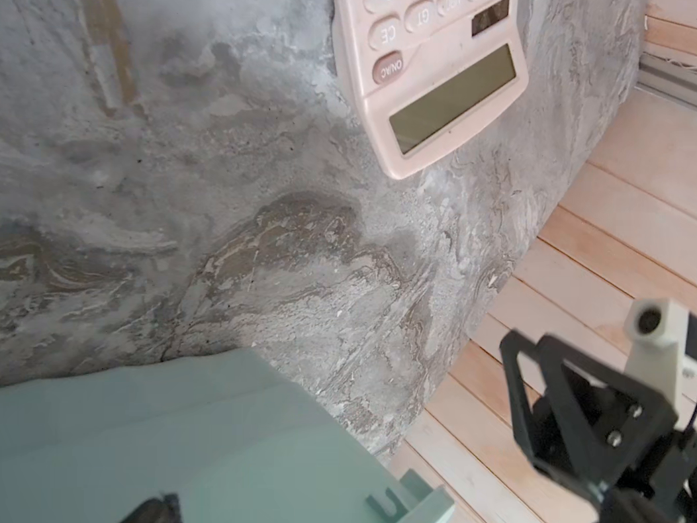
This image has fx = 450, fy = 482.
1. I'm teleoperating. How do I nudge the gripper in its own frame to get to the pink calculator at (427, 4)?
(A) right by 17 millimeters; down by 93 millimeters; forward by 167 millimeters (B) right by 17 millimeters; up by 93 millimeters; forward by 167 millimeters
(B) right by 17 millimeters; up by 93 millimeters; forward by 167 millimeters
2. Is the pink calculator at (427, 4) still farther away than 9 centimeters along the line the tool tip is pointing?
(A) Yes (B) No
(A) Yes
